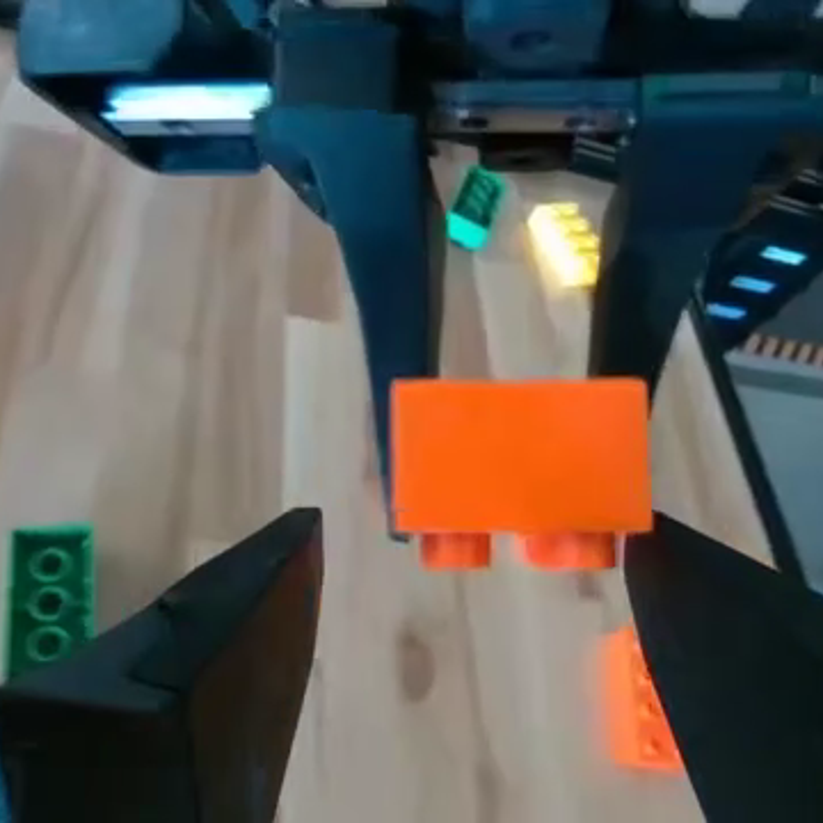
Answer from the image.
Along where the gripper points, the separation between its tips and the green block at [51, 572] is 17 cm.
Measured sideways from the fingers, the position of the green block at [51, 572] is 16 cm left.
